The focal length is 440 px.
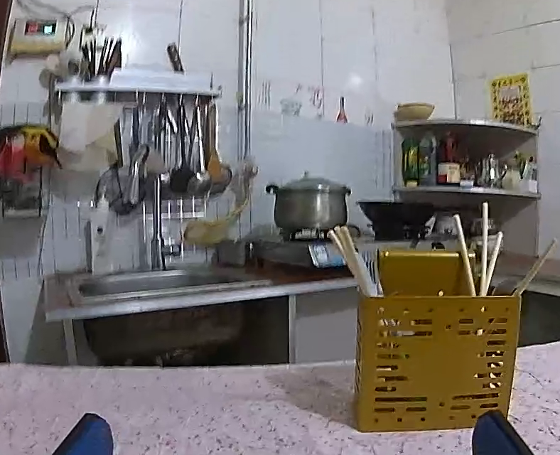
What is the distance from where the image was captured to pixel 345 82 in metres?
1.955

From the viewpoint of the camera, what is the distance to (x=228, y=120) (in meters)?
1.661

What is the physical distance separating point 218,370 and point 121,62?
1.298 meters

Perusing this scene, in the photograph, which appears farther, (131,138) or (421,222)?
(421,222)

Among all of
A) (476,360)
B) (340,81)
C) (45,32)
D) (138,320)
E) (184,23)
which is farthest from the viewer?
(340,81)

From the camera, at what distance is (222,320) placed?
1125mm

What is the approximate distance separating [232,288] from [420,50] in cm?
185.0

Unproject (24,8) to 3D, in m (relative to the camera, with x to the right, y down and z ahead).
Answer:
(-0.896, -0.818, 1.234)

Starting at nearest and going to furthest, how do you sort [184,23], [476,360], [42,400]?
1. [476,360]
2. [42,400]
3. [184,23]

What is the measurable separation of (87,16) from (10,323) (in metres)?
1.110

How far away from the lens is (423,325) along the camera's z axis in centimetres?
34.9

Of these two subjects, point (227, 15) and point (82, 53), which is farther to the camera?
point (227, 15)

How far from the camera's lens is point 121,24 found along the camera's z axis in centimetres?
142.9

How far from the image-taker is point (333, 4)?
6.272ft

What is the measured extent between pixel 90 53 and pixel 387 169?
1.433m

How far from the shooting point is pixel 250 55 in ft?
5.514

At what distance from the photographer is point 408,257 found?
0.438 metres

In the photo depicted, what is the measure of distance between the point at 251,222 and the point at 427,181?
2.952 ft

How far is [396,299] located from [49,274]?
52.10 inches

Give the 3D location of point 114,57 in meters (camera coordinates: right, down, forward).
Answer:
(-0.566, -0.608, 1.374)

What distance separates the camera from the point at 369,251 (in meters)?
1.353

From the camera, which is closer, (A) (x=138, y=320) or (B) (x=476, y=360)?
(B) (x=476, y=360)

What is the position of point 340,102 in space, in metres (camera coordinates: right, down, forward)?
(0.268, -0.577, 1.938)
